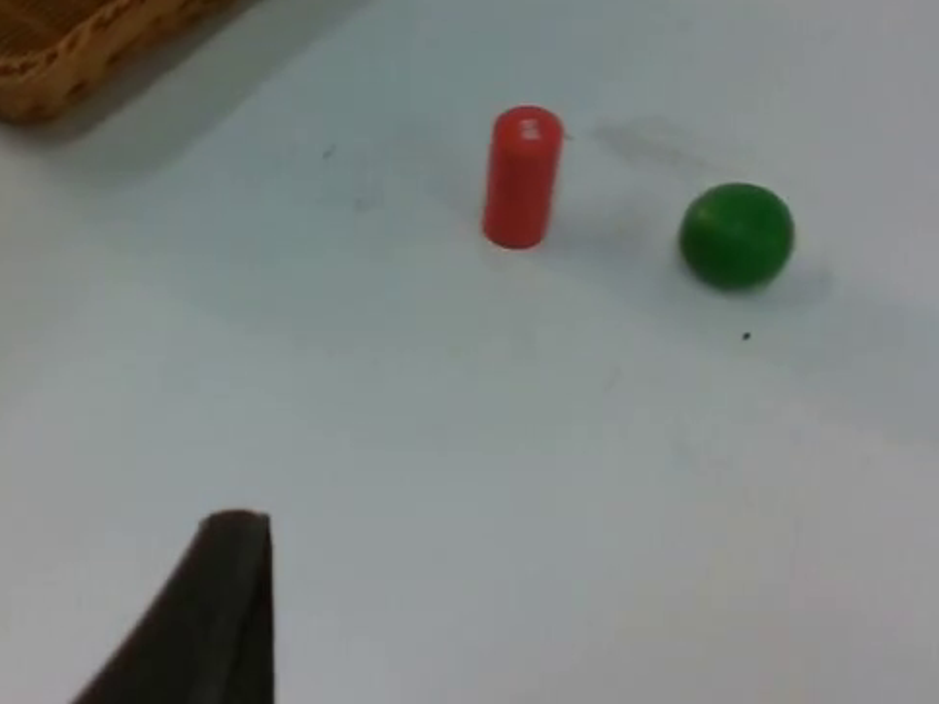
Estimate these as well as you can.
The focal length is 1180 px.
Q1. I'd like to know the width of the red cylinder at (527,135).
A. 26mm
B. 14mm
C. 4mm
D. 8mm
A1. A

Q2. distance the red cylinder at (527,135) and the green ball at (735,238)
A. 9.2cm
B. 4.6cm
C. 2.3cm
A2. A

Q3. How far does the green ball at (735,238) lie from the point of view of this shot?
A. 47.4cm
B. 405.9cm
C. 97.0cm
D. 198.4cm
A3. A

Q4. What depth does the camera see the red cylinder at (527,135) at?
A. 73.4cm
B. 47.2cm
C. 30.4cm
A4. B

